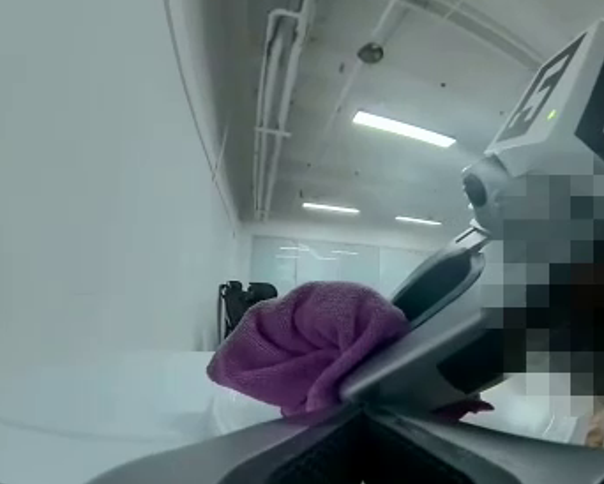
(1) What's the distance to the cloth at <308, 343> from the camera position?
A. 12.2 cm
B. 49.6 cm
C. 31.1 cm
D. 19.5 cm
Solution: A
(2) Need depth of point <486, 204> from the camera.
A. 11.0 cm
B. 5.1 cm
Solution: A
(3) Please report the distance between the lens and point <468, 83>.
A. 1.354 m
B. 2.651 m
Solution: B
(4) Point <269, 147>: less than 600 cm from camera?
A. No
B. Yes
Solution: B
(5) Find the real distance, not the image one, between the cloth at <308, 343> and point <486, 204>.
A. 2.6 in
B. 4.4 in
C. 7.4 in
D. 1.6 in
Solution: B
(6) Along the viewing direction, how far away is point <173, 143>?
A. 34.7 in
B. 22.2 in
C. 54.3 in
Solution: C
